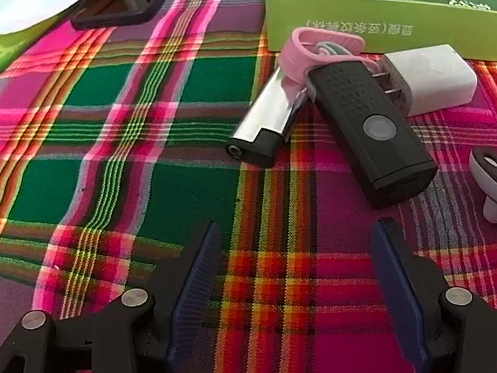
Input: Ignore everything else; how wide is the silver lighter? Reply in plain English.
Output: Probably around 21 mm.
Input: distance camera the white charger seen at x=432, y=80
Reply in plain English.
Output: Somewhere near 156 mm.
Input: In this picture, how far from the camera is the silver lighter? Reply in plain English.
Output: Around 145 mm.
